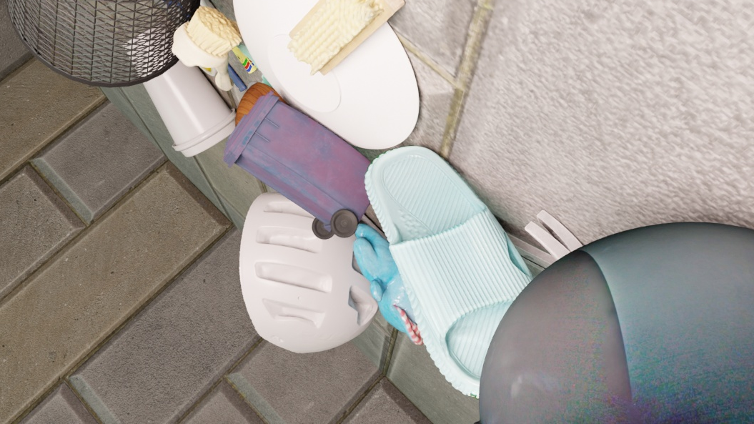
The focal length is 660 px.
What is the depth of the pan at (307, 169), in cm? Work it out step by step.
Edge pixels: (238, 107), (366, 215)
True size across the line of sight ≈ 26.3 cm
Size in the image = √((366 - 238)² + (215 - 107)²) = 167 px
Depth = focal length · true size / size in the image = 660 · 26.3 / 167 = 103.9 cm
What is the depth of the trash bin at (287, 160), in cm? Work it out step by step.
Edge pixels: (238, 107), (366, 210)
True size across the line of sight ≈ 17.9 cm
Size in the image = √((366 - 238)² + (210 - 107)²) = 164 px
Depth = focal length · true size / size in the image = 660 · 17.9 / 164 = 72.0 cm
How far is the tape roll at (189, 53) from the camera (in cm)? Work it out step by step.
Edge pixels: (180, 26), (214, 76)
True size across the line of sight ≈ 9.7 cm
Size in the image = √((214 - 180)² + (76 - 26)²) = 60 px
Depth = focal length · true size / size in the image = 660 · 9.7 / 60 = 106.7 cm
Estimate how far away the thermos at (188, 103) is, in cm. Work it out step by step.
Edge pixels: (166, 70), (213, 146)
True size across the line of sight ≈ 15.9 cm
Size in the image = √((213 - 166)² + (146 - 70)²) = 89 px
Depth = focal length · true size / size in the image = 660 · 15.9 / 89 = 117.9 cm
